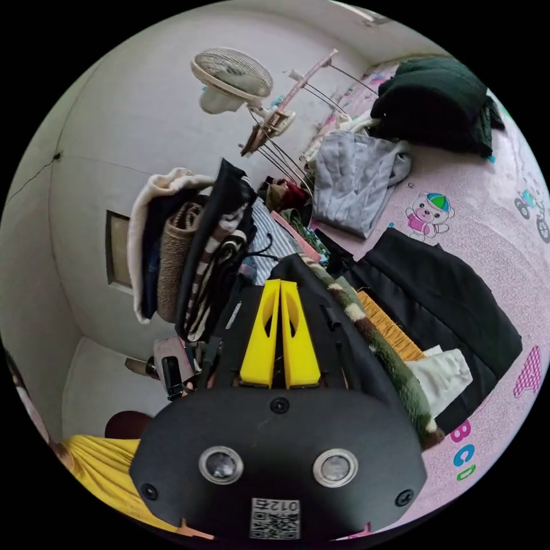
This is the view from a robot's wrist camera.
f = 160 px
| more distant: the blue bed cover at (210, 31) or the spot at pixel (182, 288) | Not in the image. |
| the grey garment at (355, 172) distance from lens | 39.8 centimetres. |
